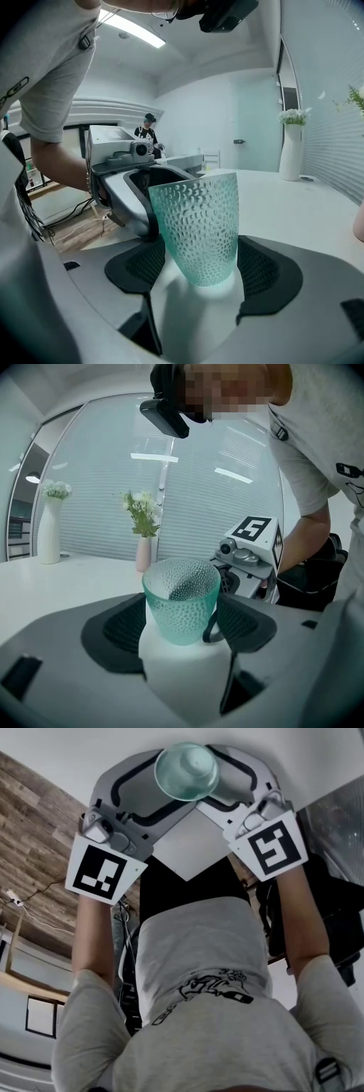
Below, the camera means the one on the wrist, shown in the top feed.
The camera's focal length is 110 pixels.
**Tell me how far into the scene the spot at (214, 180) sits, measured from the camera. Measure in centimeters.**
6.8 centimeters

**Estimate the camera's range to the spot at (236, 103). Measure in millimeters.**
1628 millimeters

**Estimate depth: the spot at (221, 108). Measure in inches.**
72.7 inches

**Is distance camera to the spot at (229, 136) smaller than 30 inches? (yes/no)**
no

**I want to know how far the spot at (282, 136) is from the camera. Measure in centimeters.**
130.2 centimeters

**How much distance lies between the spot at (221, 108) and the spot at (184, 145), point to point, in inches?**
48.5 inches

